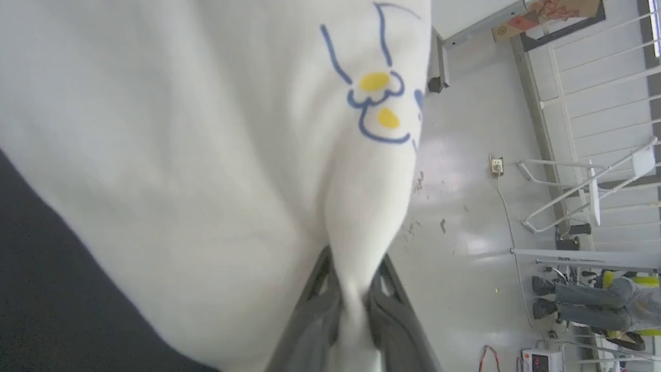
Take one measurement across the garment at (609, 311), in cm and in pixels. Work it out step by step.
Physical size: about 29.4 cm
Edges: (609, 287), (609, 329)
Apparent size = 329 - 287 = 42 px
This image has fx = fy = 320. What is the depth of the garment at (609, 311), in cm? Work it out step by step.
Distance from the camera = focal length * physical size / apparent size = 320 * 29.4 / 42 = 224.0 cm
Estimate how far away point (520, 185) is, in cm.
223.8
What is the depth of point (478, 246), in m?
1.612
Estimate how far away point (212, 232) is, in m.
0.125
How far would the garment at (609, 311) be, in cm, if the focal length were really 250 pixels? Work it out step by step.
Distance from the camera = focal length * physical size / apparent size = 250 * 29.4 / 42 = 175.0 cm
